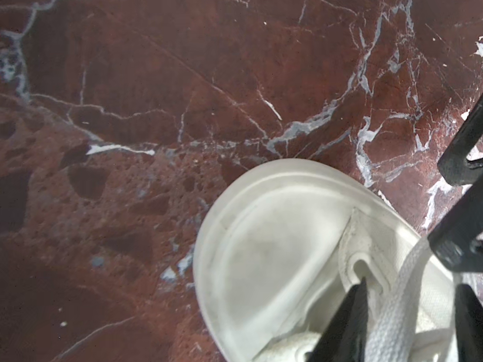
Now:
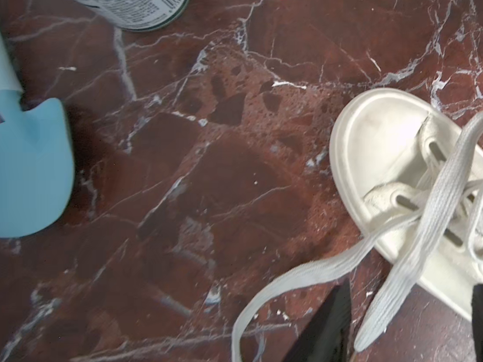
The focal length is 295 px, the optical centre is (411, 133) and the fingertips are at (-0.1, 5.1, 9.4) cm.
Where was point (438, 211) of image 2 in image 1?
out of view
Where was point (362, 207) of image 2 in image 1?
out of view
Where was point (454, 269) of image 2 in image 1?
out of view
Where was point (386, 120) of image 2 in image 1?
[284, 238]
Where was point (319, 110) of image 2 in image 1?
[181, 188]
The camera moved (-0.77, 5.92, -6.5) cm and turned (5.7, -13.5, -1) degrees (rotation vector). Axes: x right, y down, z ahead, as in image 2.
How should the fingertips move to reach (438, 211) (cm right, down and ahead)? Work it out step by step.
In image 1: out of view, so can't triangulate
Estimated depth ≈ 16.4 cm
Right of the camera ≈ 1.5 cm
Down from the camera ≈ 4.1 cm
Offset = (right, down, depth) − fingertips = (1.5, 4.1, 16.4) − (-0.1, 5.1, 9.4) = (1.6, -1.0, 7.0) cm
If I closed now, would that point be between the fingertips? no
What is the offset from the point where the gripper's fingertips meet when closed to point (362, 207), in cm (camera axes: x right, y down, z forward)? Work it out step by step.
In image 1: out of view, so can't triangulate
Estimated depth ≈ 18.8 cm
Right of the camera ≈ -3.1 cm
Down from the camera ≈ 4.4 cm
Offset = (right, down, depth) − fingertips = (-3.1, 4.4, 18.8) − (-0.1, 5.1, 9.4) = (-3.0, -0.7, 9.4) cm
If I closed now, would that point be between the fingertips? no
